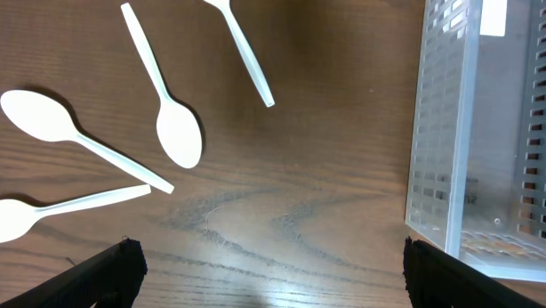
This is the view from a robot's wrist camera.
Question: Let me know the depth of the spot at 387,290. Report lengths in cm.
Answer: 28 centimetres

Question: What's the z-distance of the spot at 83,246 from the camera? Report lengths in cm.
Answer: 27 centimetres

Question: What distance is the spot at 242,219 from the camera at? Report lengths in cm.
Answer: 28 centimetres

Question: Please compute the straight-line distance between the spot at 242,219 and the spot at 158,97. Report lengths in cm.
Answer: 14 centimetres

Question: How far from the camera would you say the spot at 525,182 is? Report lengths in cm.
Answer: 28 centimetres

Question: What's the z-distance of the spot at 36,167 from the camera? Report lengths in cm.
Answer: 27 centimetres

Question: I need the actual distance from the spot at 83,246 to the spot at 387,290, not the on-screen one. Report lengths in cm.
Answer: 30 centimetres

